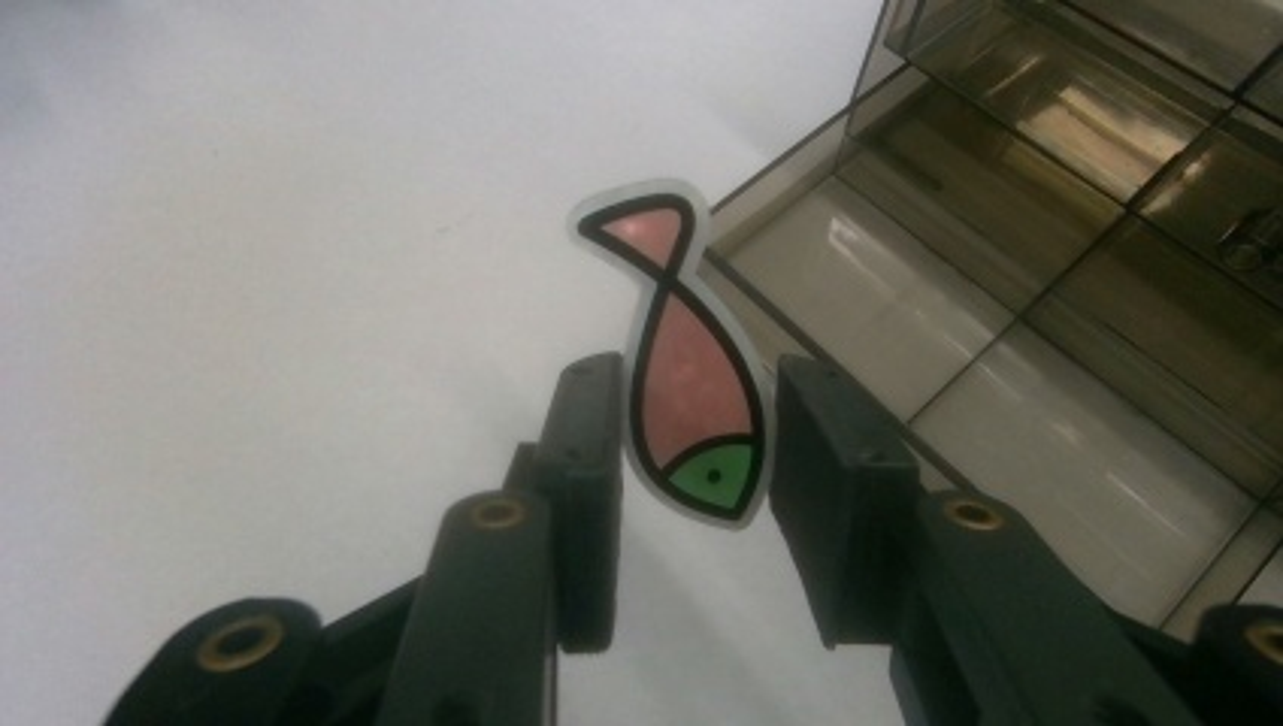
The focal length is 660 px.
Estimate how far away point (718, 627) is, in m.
0.157
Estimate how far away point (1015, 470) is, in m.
0.172
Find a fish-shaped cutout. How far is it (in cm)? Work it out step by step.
Position in the image: (697, 409)
Opposite edges: (630, 369), (744, 340)
Apparent size = √((744 − 630)² + (369 − 340)²) = 118 px
Real size ≈ 1.7 cm
Distance from the camera = focal length × real size / apparent size = 660 × 1.7 / 118 = 9.5 cm
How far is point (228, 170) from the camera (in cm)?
22.5
